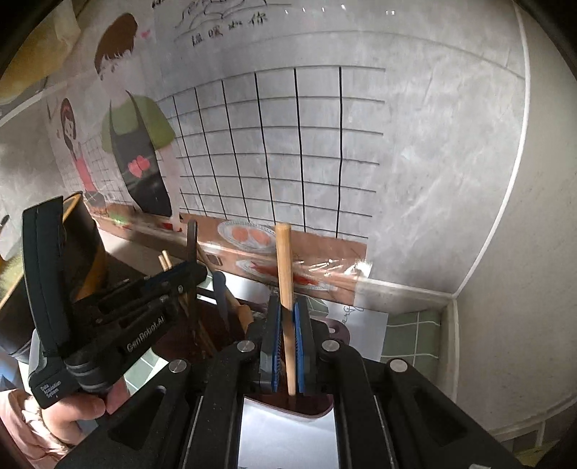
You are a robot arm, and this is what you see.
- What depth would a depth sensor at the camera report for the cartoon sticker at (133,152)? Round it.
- 12 inches
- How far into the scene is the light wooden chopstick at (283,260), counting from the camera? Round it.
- 4 inches
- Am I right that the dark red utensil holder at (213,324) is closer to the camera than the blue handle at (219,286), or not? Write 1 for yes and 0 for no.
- 0
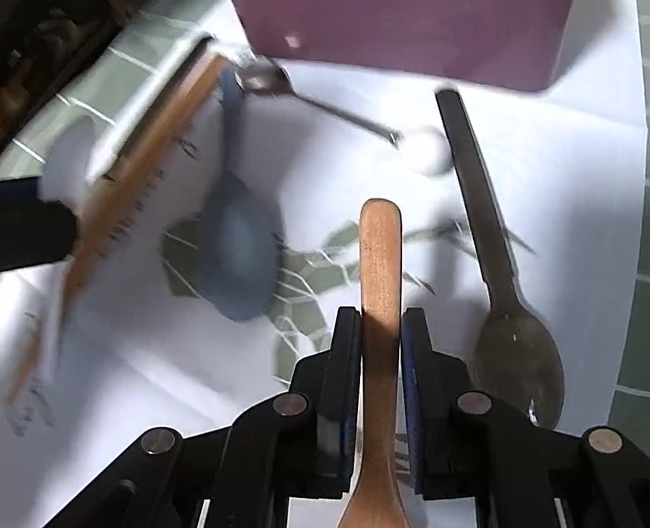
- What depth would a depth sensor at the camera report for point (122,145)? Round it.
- 9 inches
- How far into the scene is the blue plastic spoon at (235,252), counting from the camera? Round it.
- 7 inches
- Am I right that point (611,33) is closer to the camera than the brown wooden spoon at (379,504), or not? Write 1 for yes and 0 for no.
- 0
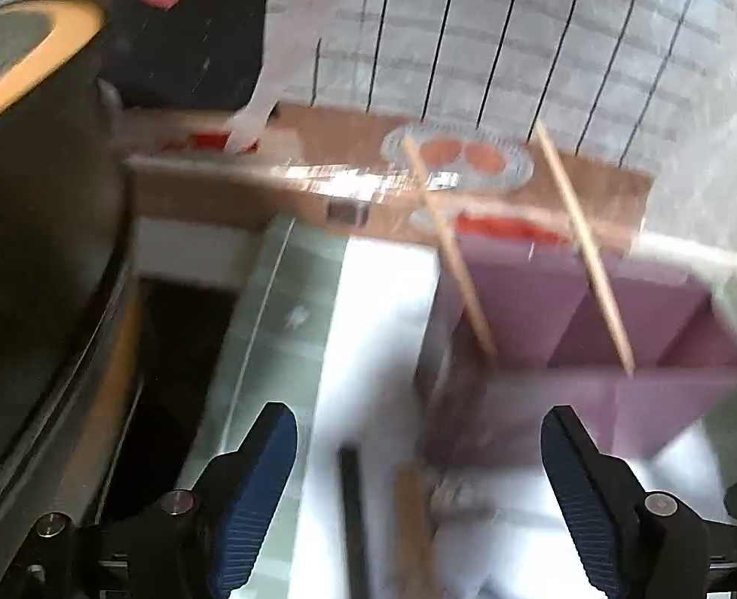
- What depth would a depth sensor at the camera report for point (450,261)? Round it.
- 9 inches
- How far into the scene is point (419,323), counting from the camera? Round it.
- 13 inches
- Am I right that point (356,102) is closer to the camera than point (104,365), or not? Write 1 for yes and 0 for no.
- 0
